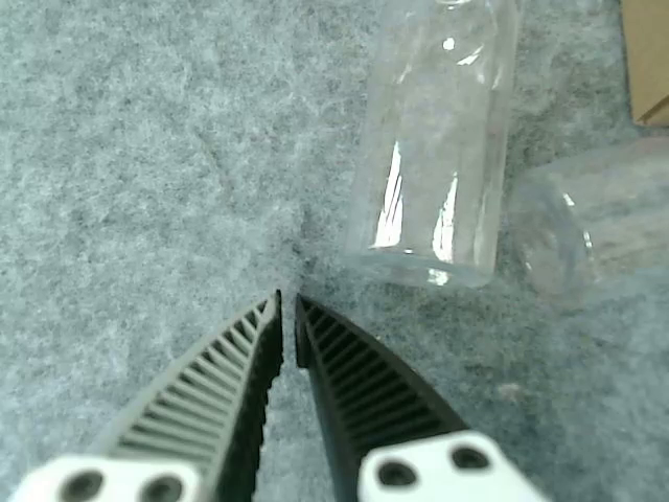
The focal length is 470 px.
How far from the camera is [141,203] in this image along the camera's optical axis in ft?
0.50

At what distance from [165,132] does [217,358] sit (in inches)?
3.48

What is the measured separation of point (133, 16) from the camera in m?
0.17

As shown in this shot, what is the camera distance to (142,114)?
15.9 centimetres

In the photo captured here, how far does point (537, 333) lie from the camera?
138 mm

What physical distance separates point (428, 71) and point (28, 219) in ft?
0.45

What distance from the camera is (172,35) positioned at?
6.45 inches

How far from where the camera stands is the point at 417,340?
14.0cm

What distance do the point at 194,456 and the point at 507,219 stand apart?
111 millimetres

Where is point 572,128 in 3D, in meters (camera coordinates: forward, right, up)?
(0.150, 0.076, 0.040)

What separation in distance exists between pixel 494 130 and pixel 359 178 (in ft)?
0.14

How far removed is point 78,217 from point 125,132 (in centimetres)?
3.2

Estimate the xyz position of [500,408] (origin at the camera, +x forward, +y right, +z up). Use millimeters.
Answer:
(135, 47, -43)

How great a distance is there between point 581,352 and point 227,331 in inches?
3.94

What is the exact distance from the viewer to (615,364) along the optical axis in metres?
0.14

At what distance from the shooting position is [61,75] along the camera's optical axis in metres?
0.16

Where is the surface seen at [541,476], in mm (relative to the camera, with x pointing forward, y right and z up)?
(131, 57, -61)

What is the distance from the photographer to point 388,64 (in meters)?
0.16
